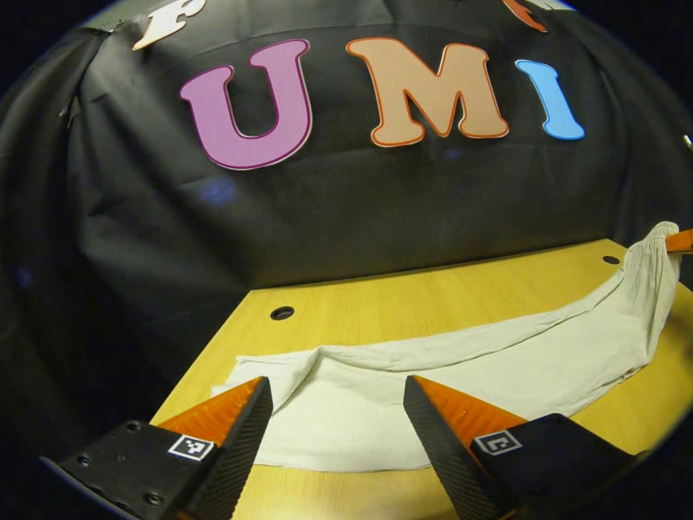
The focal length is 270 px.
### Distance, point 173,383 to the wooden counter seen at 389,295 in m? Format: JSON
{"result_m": 0.794}

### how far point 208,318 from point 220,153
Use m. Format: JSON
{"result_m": 0.489}

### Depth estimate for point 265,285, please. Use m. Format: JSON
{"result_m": 0.648}

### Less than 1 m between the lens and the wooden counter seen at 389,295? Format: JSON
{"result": true}

